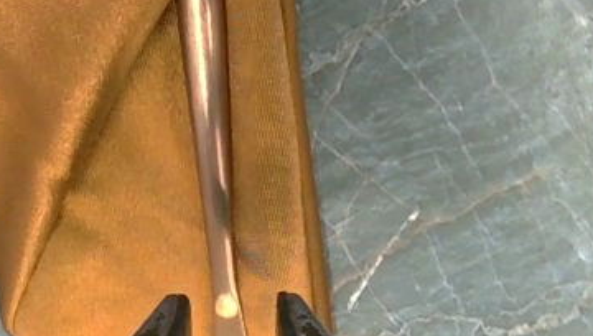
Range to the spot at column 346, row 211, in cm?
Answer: 17.3
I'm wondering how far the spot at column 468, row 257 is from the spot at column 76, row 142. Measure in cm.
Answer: 9.6
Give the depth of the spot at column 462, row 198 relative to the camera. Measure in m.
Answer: 0.170
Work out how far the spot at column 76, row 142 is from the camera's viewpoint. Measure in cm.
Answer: 14.8
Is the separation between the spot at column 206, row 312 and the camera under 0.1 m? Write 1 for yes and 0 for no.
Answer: 0
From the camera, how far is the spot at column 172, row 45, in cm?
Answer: 14.9
